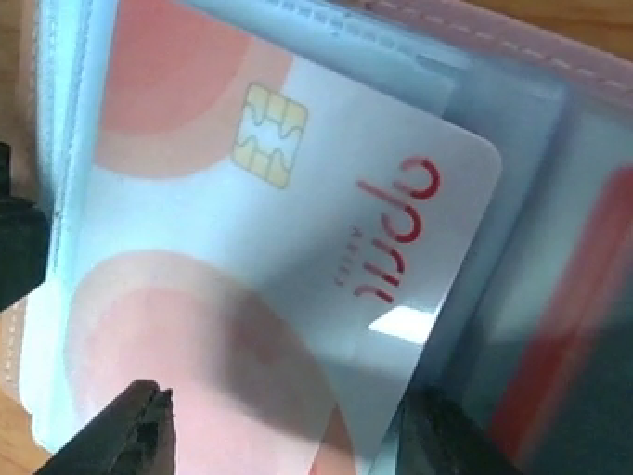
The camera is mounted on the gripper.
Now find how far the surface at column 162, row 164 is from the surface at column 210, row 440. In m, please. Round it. Approx. 0.04 m
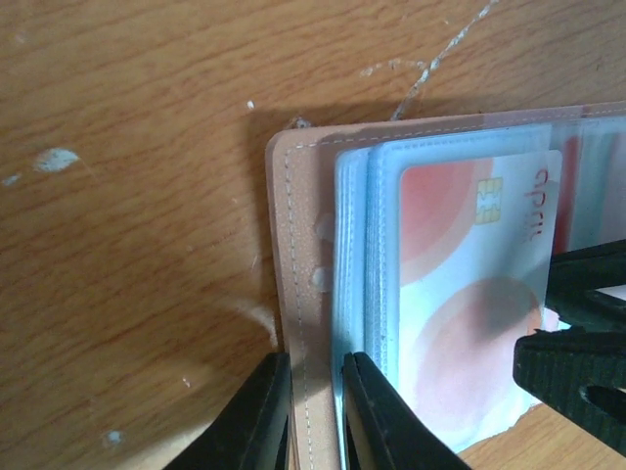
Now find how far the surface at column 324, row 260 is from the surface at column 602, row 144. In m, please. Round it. Approx. 0.10 m
